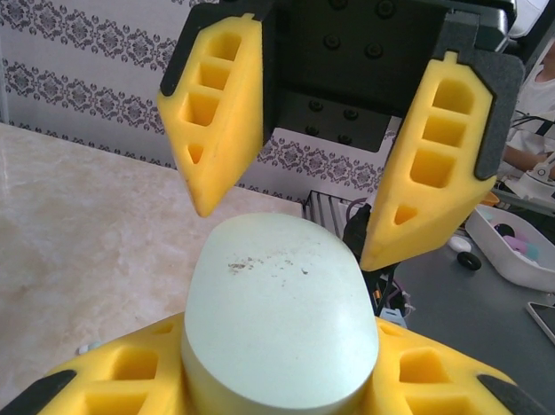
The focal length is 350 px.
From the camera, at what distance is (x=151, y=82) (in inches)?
28.35

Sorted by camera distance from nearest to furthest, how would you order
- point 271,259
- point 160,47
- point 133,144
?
1. point 271,259
2. point 160,47
3. point 133,144

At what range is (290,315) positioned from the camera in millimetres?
67

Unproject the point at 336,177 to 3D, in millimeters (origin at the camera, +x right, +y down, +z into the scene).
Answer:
(137, -70, 819)

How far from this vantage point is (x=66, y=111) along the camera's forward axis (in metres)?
0.754

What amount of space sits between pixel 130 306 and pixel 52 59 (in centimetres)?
57.7

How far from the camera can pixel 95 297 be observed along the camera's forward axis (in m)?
0.422

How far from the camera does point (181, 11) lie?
0.652 m

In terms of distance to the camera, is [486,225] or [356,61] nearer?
[356,61]

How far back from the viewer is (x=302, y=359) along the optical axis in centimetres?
6.1

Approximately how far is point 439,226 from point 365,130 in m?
0.073

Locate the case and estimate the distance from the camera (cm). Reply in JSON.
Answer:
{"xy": [278, 321], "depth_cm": 6.5}

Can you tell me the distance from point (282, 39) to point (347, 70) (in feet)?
0.094

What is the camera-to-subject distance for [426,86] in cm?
10.1

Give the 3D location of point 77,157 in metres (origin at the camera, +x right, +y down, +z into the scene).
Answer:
(-0.389, -0.098, 0.669)

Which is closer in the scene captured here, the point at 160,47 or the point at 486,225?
the point at 160,47

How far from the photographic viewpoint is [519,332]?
61.4 cm

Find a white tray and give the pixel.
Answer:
(518,246)

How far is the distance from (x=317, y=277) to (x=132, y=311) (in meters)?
0.407
